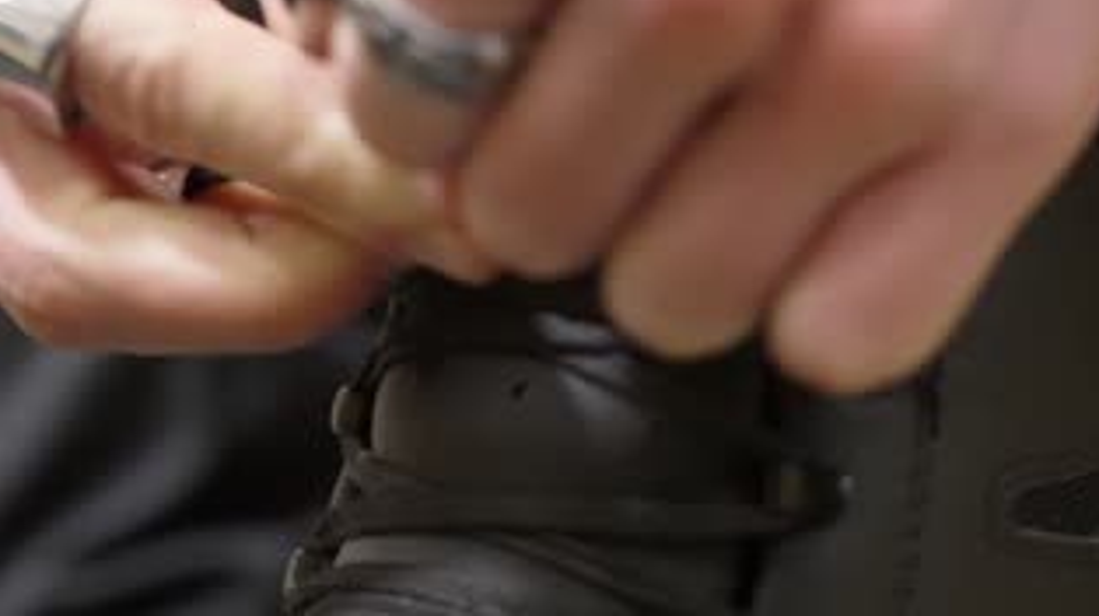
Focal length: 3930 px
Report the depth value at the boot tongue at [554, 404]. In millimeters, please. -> 513
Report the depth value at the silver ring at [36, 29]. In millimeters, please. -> 526
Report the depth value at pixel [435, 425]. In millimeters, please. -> 522
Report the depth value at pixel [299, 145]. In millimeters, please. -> 494
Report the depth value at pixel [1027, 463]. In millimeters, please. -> 525
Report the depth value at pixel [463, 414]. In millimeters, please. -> 518
